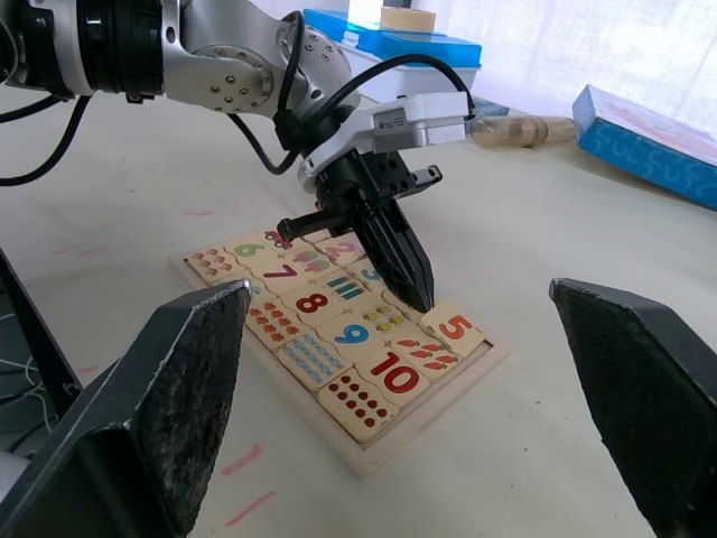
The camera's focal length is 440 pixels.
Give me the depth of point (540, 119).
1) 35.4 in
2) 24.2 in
2)
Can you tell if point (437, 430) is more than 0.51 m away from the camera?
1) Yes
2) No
2)
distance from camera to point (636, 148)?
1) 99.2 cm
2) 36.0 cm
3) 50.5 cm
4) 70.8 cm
3)
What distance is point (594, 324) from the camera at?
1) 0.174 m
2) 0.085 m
2)
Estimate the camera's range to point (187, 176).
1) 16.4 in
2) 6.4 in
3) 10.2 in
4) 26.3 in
1)
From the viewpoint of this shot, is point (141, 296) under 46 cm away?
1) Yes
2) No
1)
